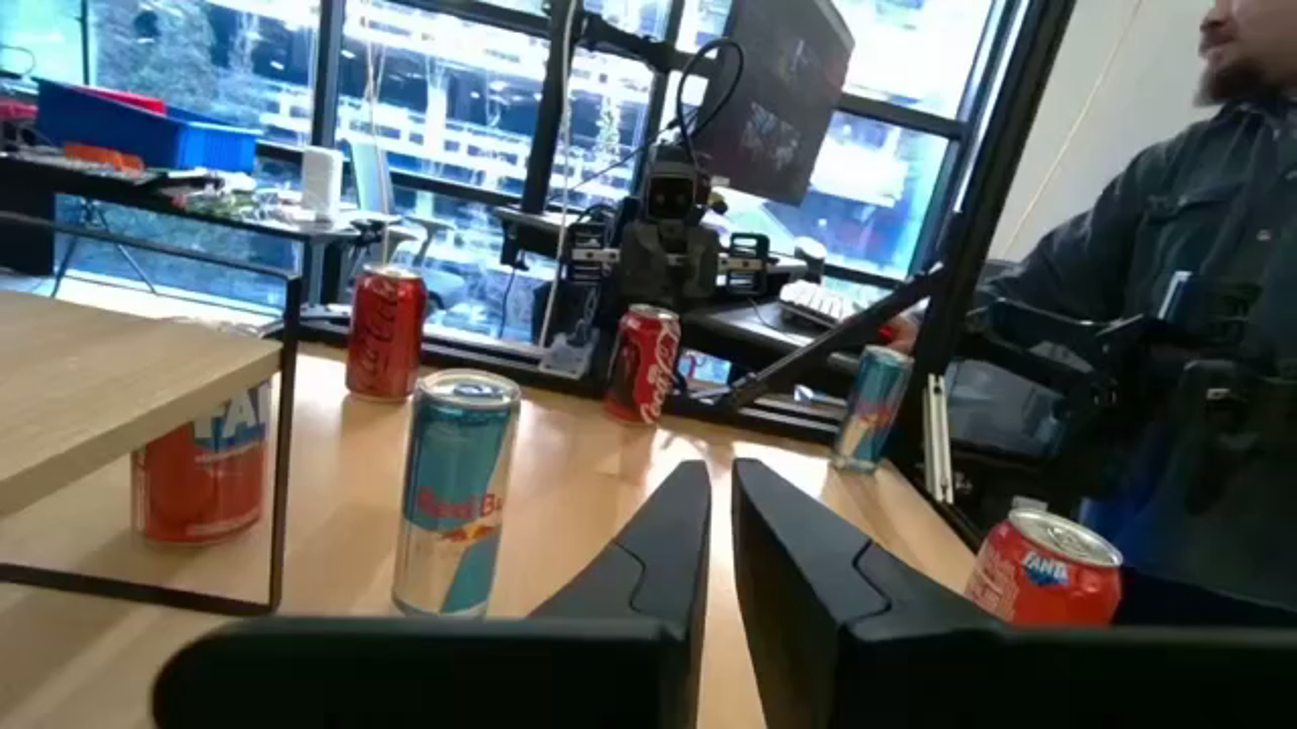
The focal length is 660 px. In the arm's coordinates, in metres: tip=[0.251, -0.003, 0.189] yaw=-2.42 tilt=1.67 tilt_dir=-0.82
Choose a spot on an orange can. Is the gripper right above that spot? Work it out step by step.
Orange can: at (199, 470)
Spot straight below the gripper: below the image
Offset right in the image ≈ -0.229 m
Offset up in the image ≈ 0.224 m
Image right, in the arm's axes = (cos(yaw), sin(yaw)) = (cos(-2.42), sin(-2.42)) = (-0.751, -0.661)
Image up, in the arm's axes = (-sin(yaw), cos(yaw)) = (0.661, -0.751)
Move = offset right × image right + offset up × image up = -0.229 × (-0.751, -0.661) + 0.224 × (0.661, -0.751) = (0.320, -0.017) m
Goal = tip + move = (0.251, -0.003) + (0.320, -0.017) = (0.571, -0.020) m
Length of the move = √(0.320² + (-0.017)²) = 0.320 m
Lined up (within 0.02 m)? 0.320 ≥ 0.02, so no
